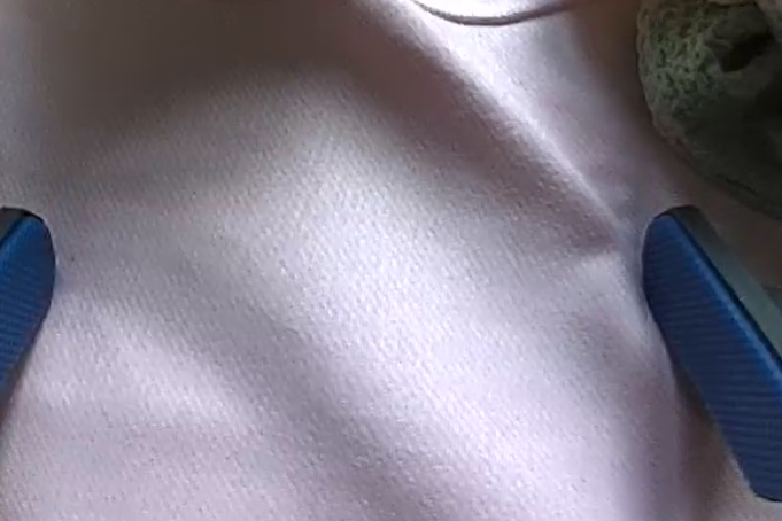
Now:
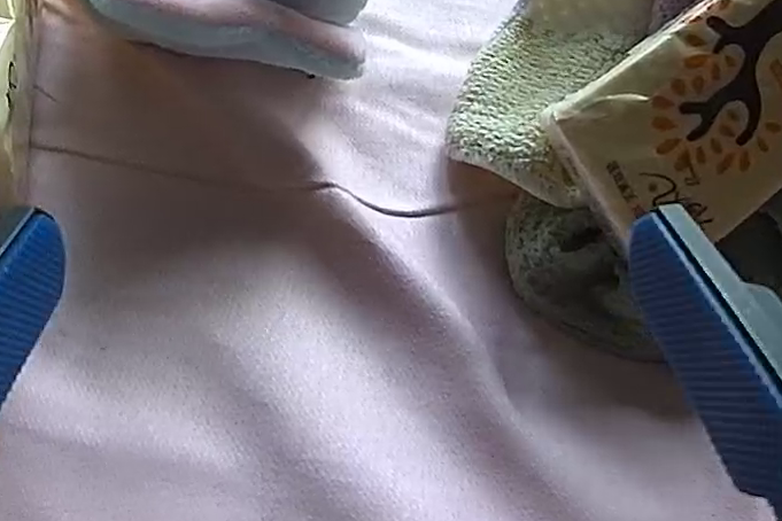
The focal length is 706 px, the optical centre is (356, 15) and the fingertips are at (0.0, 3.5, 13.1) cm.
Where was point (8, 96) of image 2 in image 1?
out of view
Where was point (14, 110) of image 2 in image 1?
out of view
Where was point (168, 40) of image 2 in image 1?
out of view
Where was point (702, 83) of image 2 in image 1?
out of view
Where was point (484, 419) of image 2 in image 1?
[614, 334]
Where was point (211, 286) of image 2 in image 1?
[216, 150]
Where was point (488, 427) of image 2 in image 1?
[620, 346]
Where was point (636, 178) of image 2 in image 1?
out of view
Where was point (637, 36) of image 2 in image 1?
out of view
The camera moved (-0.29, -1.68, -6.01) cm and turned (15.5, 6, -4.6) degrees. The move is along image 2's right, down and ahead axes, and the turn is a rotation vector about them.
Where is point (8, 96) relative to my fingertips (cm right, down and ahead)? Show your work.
Same point in image 1: out of view, so can't triangulate
Estimated depth ≈ 15.0 cm
Right of the camera ≈ -8.1 cm
Down from the camera ≈ 1.9 cm
Offset = (right, down, depth) - fingertips = (-8.1, 1.9, 15.0) - (0.0, 3.5, 13.1) = (-8.1, -1.6, 1.9) cm
Would the fingertips close on that exact spot? no
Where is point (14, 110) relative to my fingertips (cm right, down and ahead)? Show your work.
Same point in image 1: out of view, so can't triangulate
Estimated depth ≈ 15.9 cm
Right of the camera ≈ -8.5 cm
Down from the camera ≈ 2.4 cm
Offset = (right, down, depth) - fingertips = (-8.5, 2.4, 15.9) - (0.0, 3.5, 13.1) = (-8.5, -1.1, 2.8) cm
Would the fingertips close on that exact spot? no
